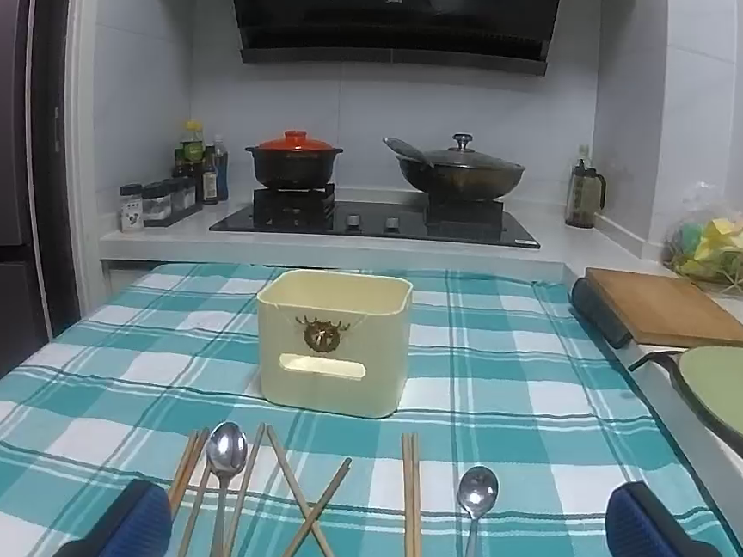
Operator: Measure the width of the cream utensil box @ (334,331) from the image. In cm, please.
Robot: My estimate is 16.1 cm.
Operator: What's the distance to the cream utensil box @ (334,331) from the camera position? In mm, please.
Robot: The depth is 545 mm.
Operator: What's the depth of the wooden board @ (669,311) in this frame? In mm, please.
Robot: Roughly 720 mm from the viewpoint.
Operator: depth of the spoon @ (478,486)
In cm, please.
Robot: The depth is 44.7 cm.
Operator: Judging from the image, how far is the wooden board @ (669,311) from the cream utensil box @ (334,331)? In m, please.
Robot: I'd say 0.513 m.
